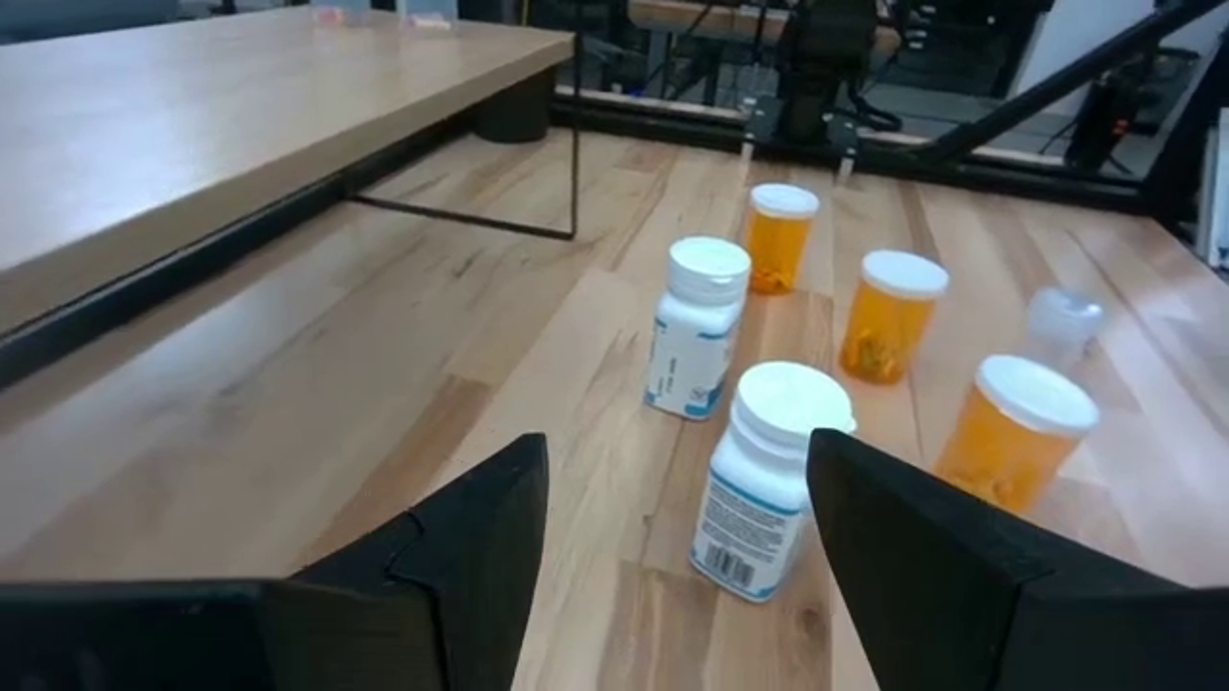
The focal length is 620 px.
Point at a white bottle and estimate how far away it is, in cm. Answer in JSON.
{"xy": [792, 402], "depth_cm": 21.0}
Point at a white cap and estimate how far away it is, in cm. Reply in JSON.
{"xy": [1030, 392], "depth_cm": 24.8}
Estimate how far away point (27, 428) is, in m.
0.287
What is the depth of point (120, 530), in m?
0.247
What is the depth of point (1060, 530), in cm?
28.1
